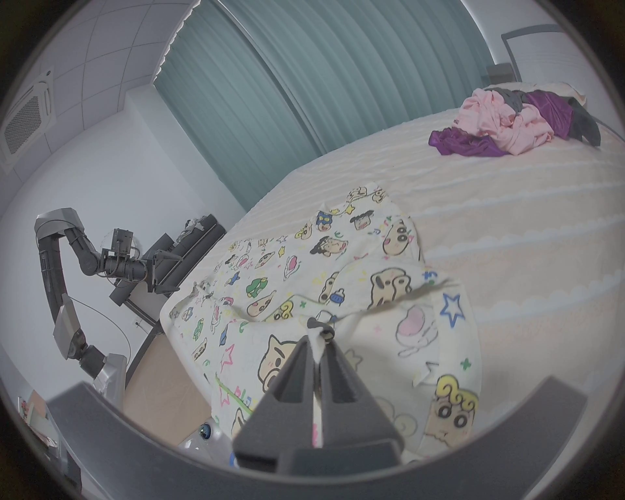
[request] I want to know how far the point at (302,154) is from the camera. Roughly is fine.
[reply] Approx. 5 ft
[request] What's the straight distance from the point at (239,256) over to the point at (302,154)? Roughly is fine.
[reply] Approx. 5 ft
[request] please estimate depth for the point at (163,184)
Roughly is fine.
[reply] Approx. 5 ft
[request] Please tell me the depth of the point at (266,150) as seen from the camera. Roughly is fine.
[reply] Approx. 6 ft
[request] Which has the larger depth value, the point at (266,309) or the point at (169,204)?
[reply] The point at (169,204)
[request] So how far is the point at (163,184) from the point at (266,150)? Roughly is fine.
[reply] Approx. 5 ft
[request] the camera and the point at (239,256) less than 1.1 ft apart?
[reply] No
[request] Report the point-to-point distance between the point at (169,204) and the point at (266,309). Roughly is fine.
[reply] Approx. 8 ft
